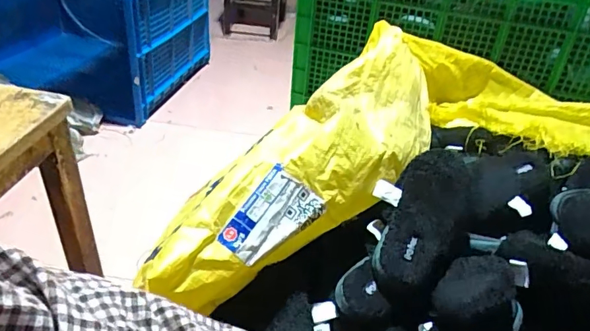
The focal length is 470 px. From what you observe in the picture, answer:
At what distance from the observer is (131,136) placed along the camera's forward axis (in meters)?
1.396

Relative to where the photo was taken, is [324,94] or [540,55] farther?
[540,55]

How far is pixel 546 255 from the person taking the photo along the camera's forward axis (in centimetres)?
64.5

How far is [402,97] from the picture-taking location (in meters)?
0.754

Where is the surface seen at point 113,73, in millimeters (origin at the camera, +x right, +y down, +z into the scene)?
(-536, -271, 1388)

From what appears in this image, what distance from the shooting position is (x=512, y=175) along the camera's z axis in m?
0.810

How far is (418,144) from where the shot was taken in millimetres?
739

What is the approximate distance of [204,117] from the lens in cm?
153.7

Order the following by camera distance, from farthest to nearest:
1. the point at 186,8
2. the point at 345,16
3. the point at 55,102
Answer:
the point at 186,8 → the point at 345,16 → the point at 55,102

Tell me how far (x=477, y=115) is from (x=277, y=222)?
506mm

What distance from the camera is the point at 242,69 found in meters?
1.860

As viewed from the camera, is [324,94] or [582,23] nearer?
[324,94]

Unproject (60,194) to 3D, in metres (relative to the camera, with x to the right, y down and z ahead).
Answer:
(-0.317, 0.039, 0.637)

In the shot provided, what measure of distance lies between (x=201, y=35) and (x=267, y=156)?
48.96 inches

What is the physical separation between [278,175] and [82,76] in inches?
43.36

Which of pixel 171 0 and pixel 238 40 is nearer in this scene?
pixel 171 0

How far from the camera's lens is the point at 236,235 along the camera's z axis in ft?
1.894

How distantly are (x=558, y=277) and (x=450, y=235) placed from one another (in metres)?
0.149

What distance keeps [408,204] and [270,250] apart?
222 mm

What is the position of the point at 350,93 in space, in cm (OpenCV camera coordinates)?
(8.8, -11.3, 74.0)

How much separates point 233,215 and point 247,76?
4.256 ft

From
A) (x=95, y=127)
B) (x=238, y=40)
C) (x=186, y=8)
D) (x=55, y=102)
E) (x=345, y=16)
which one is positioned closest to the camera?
(x=55, y=102)

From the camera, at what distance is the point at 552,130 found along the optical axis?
91.9 cm
